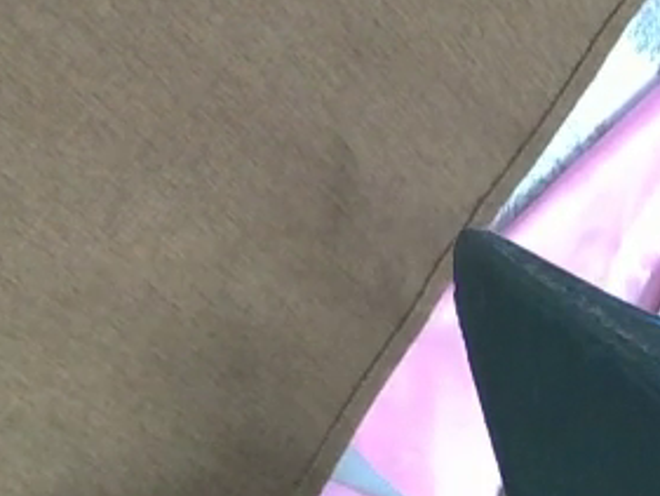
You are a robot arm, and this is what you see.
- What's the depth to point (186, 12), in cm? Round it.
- Depth: 32 centimetres.
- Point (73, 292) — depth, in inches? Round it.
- I'd say 13 inches.
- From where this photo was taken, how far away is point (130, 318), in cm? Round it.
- About 34 centimetres.
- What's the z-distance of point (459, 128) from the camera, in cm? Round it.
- About 40 centimetres from the camera.
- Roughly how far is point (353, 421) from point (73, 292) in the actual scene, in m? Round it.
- It's about 0.14 metres.
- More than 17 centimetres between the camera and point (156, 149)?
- yes
